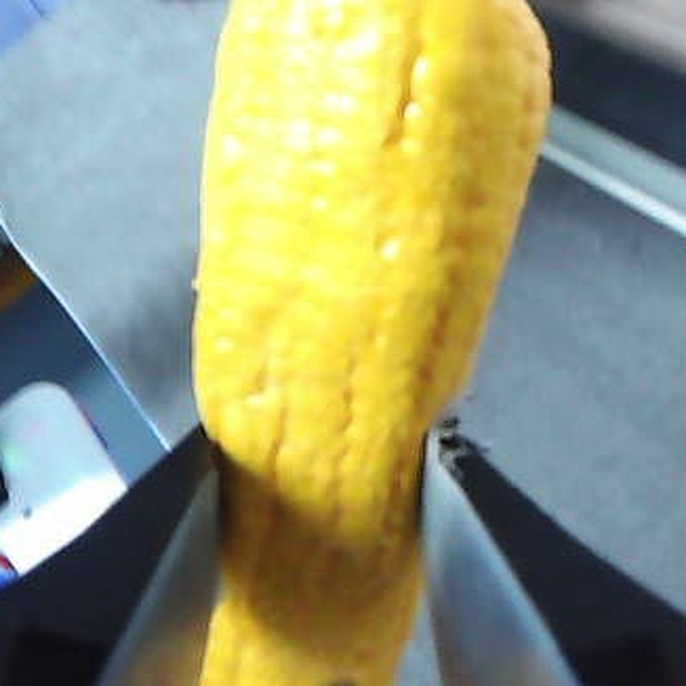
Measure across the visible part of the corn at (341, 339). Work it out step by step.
Real span ≈ 3.6 cm
Opposite edges: (195, 319), (472, 357)
Span in the image = √((472 - 195)² + (357 - 319)²) = 280 px
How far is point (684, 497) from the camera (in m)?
0.42
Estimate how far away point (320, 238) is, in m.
0.11
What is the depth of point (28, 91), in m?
0.79
